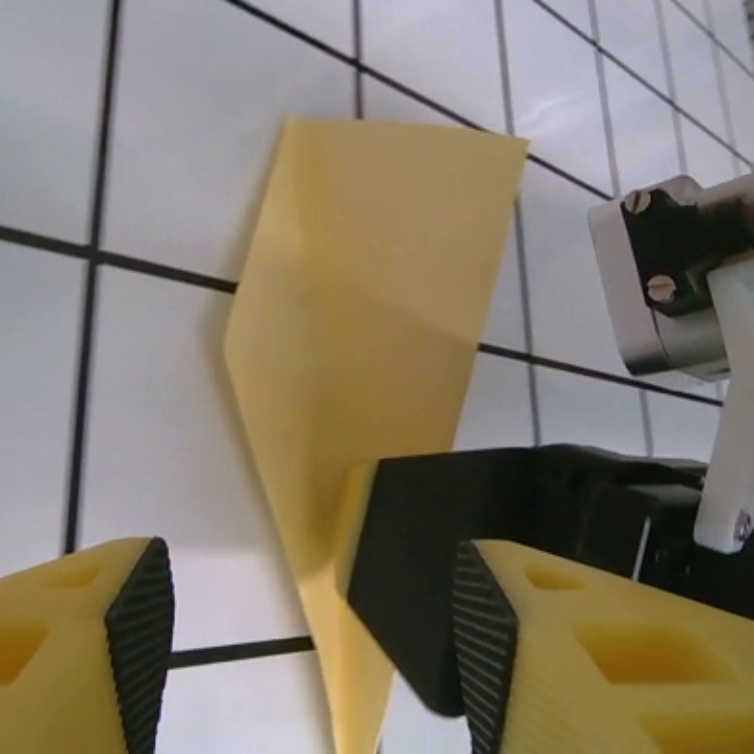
> fingertips to the yellow paper located at column 386, row 217 under 8.9 centimeters?
No.
